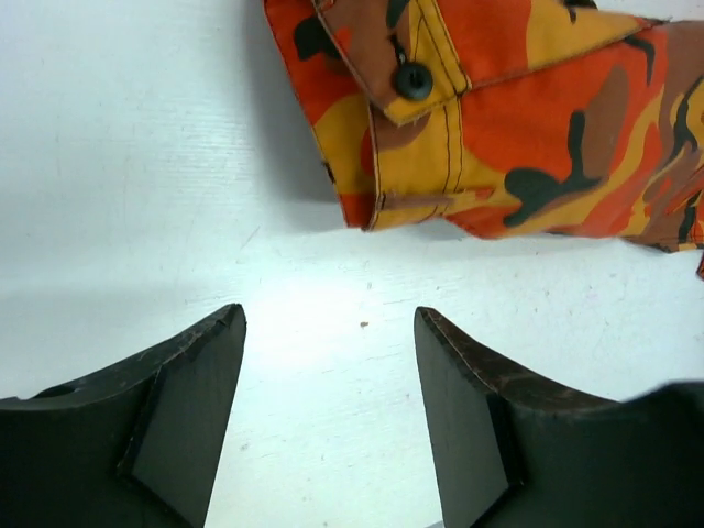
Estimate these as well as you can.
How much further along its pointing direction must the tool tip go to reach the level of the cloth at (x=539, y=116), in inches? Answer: 4.6 inches.
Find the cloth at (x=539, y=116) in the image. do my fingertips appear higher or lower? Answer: Lower.
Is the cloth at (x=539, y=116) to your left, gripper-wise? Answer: No.
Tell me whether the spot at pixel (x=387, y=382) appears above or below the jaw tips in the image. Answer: Below.
